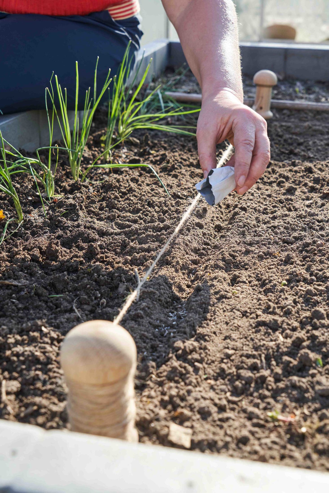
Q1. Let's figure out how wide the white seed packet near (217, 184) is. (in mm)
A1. 34

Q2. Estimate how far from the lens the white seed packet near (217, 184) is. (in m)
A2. 0.813

